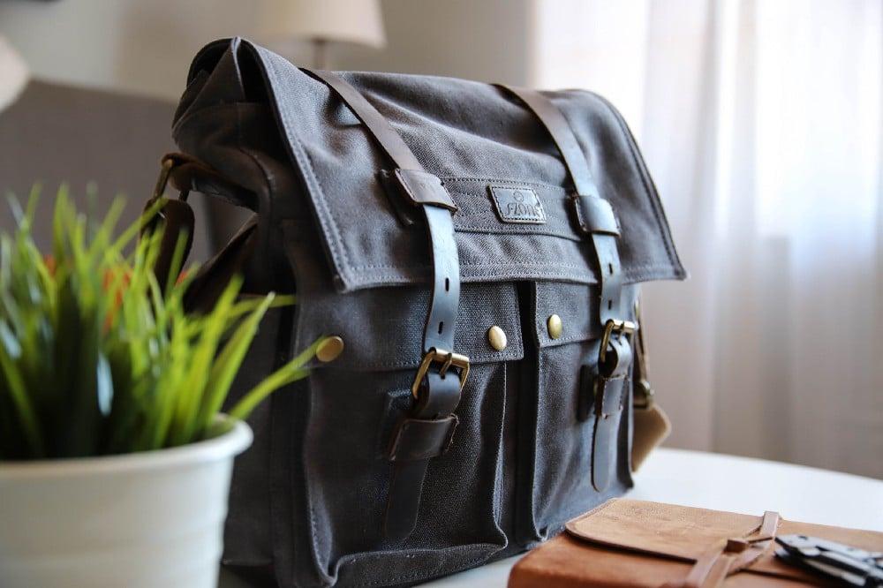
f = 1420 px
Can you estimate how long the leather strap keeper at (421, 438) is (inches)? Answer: 1.7 inches.
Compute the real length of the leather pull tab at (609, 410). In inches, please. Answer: 4.3 inches.
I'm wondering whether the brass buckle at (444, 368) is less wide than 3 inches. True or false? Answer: True.
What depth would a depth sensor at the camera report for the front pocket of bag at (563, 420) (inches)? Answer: 37.7 inches.
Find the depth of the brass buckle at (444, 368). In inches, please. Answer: 33.1 inches.
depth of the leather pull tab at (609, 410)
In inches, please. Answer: 39.0 inches.
